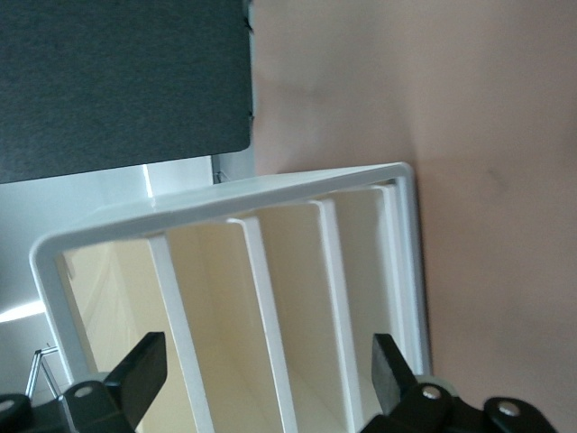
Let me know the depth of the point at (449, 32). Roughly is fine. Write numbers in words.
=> twenty-six centimetres
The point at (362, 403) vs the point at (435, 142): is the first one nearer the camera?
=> no
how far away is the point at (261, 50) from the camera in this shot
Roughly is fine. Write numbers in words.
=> fifty-eight centimetres
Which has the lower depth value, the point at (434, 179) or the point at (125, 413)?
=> the point at (125, 413)
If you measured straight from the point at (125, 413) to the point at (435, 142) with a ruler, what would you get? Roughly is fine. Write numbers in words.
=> twenty-eight centimetres
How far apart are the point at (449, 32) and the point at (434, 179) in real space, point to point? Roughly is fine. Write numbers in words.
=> eleven centimetres
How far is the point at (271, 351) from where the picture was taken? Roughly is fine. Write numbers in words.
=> twenty-eight centimetres
